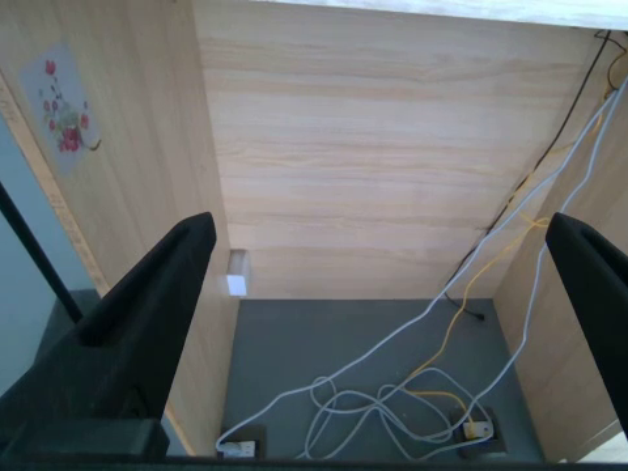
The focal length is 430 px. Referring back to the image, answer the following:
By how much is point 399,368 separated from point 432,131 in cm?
57.1

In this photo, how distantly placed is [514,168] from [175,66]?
65.9 centimetres

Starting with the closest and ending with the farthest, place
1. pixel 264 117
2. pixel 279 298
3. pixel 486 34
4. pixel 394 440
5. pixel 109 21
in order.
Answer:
pixel 109 21 → pixel 486 34 → pixel 264 117 → pixel 394 440 → pixel 279 298

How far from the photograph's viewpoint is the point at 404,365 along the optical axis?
105.4cm

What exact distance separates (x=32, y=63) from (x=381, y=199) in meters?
0.709

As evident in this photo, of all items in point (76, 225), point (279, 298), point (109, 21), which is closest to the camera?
point (76, 225)

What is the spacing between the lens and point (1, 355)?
116.7 centimetres

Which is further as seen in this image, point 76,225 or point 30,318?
point 30,318

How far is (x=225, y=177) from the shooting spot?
0.876m

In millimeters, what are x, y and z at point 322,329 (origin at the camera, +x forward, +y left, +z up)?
(1115, -27, -240)

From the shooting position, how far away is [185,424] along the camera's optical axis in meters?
0.651

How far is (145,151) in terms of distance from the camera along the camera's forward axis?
1.586 feet

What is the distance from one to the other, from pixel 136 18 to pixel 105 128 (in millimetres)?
148

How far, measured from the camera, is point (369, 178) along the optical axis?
2.912ft

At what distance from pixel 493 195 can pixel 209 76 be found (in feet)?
2.013

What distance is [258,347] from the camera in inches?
42.52

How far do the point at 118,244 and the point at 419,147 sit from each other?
0.593 m

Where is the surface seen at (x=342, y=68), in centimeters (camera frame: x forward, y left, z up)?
(72.8, -4.9, 27.2)

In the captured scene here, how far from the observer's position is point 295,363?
105.7cm

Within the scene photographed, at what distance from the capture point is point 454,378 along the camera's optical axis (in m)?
1.035

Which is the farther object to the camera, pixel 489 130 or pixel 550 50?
pixel 489 130

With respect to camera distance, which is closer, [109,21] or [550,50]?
[109,21]

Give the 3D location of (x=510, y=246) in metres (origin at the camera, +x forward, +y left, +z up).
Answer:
(1.031, -0.482, -0.029)
